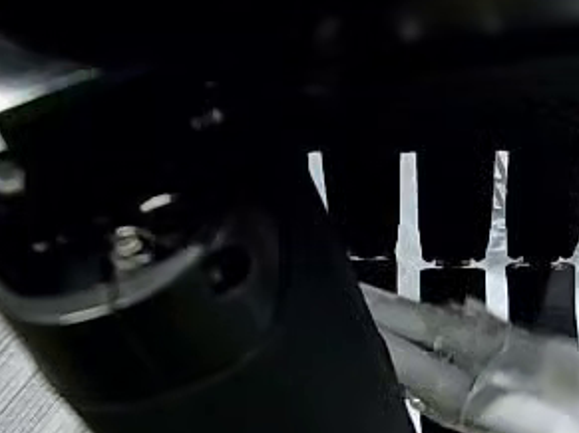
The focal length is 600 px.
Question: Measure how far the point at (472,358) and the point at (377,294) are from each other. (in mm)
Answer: around 25 mm

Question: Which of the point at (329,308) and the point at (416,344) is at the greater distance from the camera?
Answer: the point at (416,344)

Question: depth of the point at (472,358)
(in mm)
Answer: around 119 mm

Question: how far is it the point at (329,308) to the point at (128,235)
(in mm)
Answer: around 21 mm

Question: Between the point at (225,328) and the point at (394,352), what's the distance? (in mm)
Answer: around 73 mm

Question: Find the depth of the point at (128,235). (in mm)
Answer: around 61 mm

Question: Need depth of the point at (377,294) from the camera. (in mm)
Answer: around 128 mm

